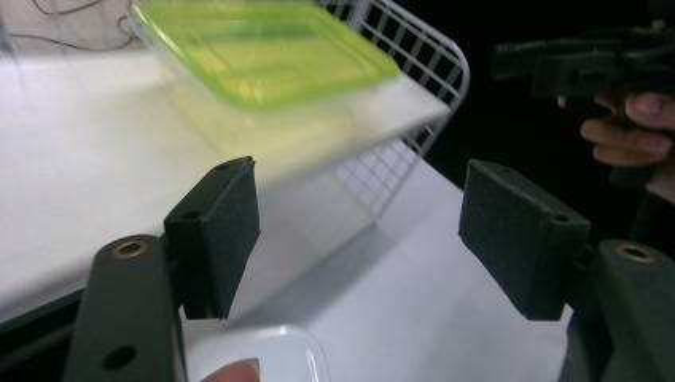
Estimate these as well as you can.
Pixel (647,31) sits 24.3 centimetres from the camera.
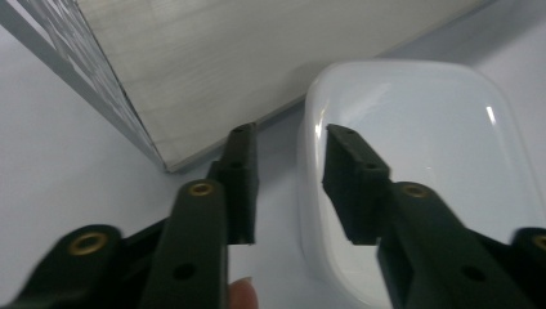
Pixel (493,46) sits 24.7 centimetres from the camera.
